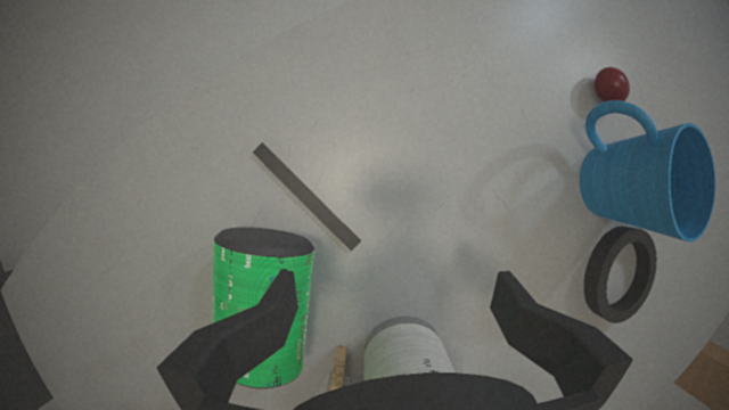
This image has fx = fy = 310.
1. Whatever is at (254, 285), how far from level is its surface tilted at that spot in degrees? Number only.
11
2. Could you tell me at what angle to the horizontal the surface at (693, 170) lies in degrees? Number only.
86
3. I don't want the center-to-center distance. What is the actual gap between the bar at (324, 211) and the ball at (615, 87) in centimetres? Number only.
27.1
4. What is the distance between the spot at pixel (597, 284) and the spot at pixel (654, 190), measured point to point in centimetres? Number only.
12.3
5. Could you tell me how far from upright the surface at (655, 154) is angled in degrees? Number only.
4
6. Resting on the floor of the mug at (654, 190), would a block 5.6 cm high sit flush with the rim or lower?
Yes.
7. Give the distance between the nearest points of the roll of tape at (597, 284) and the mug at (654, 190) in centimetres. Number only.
1.4
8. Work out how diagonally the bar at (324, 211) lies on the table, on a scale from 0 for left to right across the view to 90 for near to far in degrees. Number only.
45
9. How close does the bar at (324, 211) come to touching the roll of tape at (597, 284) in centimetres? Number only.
23.0
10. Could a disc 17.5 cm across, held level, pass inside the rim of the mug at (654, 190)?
No.
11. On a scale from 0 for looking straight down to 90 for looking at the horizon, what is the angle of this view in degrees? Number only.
4
